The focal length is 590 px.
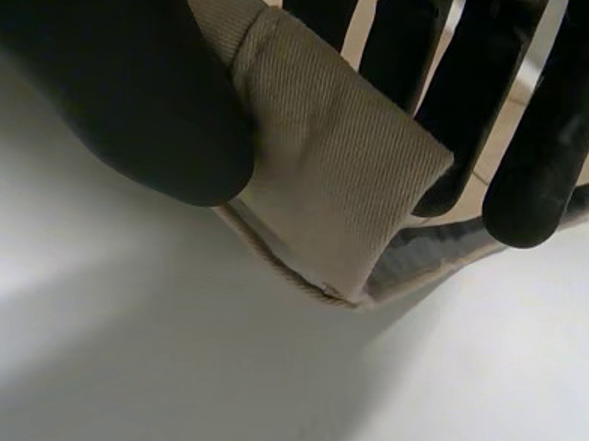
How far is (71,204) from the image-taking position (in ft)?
0.631

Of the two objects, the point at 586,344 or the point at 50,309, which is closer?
the point at 50,309

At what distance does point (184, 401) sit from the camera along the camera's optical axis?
16.3cm

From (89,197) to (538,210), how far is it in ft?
0.468

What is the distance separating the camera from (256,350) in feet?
0.607

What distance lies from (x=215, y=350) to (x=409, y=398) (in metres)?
0.069

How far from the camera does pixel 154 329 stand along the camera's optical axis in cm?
17.5

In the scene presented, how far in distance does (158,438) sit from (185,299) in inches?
1.80

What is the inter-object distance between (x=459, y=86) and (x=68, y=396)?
0.398 ft

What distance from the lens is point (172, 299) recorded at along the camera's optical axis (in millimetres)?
184

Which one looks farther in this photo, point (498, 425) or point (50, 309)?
point (498, 425)

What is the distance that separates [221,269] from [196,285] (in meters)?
0.013

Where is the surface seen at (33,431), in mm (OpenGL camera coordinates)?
(-61, -50, -142)

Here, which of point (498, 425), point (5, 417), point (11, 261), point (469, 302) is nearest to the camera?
point (5, 417)

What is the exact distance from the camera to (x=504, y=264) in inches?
11.16

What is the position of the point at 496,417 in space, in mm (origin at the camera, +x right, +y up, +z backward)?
(74, -72, -211)

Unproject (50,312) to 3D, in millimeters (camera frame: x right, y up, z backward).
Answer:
(-66, -25, -164)

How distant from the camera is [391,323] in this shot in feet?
0.720

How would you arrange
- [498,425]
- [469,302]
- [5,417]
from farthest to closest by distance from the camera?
[469,302] > [498,425] > [5,417]

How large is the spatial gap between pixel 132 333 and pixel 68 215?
46 mm

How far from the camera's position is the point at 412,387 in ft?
0.665

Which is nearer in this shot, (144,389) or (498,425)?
(144,389)

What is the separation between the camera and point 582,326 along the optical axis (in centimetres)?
28.2
